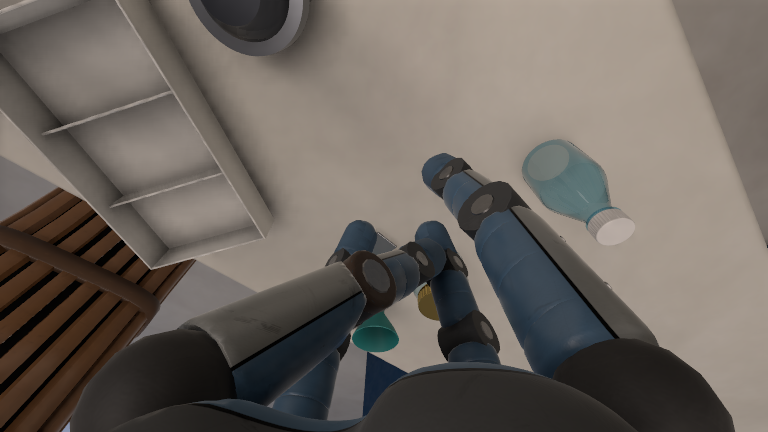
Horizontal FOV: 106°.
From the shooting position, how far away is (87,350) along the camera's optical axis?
23.32 inches

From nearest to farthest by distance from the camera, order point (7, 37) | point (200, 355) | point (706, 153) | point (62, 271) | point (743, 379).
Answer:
point (200, 355) < point (7, 37) < point (706, 153) < point (62, 271) < point (743, 379)

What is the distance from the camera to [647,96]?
0.348 meters

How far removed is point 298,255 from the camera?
0.513m

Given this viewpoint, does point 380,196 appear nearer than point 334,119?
No

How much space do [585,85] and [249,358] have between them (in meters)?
0.427

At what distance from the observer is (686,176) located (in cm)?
40.8

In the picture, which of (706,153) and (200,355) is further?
(706,153)

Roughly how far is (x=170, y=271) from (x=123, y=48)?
64.7 centimetres

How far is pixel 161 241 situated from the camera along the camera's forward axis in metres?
0.453

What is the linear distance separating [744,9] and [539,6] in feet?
4.805

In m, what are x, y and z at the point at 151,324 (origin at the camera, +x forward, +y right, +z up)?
(2.292, -1.811, -0.845)

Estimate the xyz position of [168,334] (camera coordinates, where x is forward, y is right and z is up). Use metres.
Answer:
(0.053, -0.039, -0.021)

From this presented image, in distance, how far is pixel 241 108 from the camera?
0.368 metres

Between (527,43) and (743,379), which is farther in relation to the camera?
(743,379)

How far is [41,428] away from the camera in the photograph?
0.513m

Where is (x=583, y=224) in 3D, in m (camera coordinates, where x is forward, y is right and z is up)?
(0.460, 0.312, -0.013)

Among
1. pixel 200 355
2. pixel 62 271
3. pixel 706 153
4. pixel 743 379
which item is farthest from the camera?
pixel 743 379

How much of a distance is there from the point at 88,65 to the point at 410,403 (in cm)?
48.4

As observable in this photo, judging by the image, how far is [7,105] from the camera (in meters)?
0.311

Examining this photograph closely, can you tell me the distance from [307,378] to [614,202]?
49.4 cm

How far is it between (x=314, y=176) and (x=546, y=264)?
38.6cm

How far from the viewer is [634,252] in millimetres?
491
